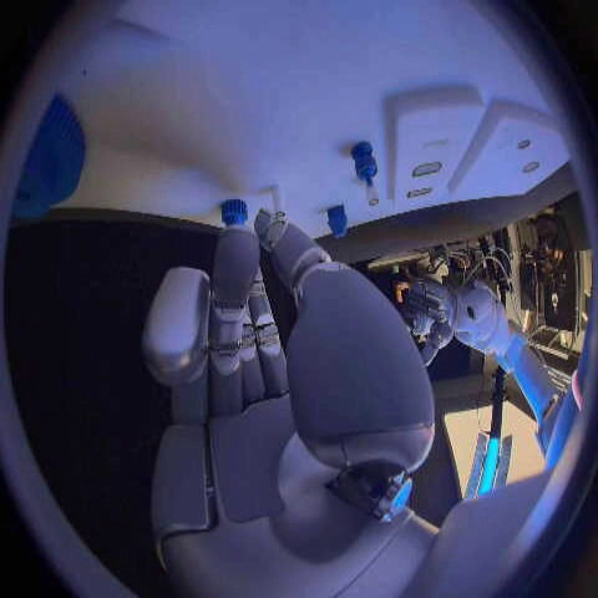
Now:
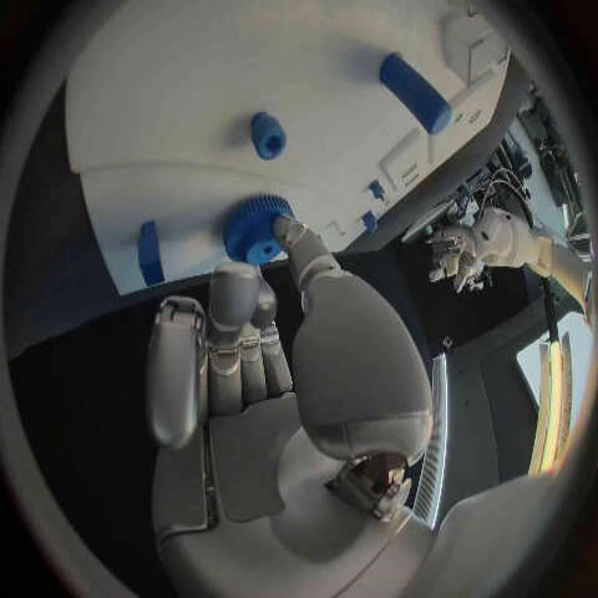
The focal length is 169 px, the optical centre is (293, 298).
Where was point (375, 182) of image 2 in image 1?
[366, 147]
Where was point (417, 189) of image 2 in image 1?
[413, 217]
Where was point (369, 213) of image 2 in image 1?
[339, 208]
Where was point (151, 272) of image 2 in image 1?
moved
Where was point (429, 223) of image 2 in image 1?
[397, 263]
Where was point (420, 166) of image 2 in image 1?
[440, 178]
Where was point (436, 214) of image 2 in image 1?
[406, 258]
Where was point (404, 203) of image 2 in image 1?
[389, 225]
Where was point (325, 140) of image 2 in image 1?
out of view
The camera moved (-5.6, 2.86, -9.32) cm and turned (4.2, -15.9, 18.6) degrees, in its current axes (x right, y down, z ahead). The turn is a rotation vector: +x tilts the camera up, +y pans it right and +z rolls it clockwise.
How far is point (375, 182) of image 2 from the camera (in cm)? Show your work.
Match in image 1: (366, 147)
Lens distortion: too large to triangulate
Depth by eye ≈ 16.7 cm
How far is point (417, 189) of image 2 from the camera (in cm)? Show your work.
Match in image 1: (413, 217)
Lens distortion: too large to triangulate
Depth by eye ≈ 25.4 cm
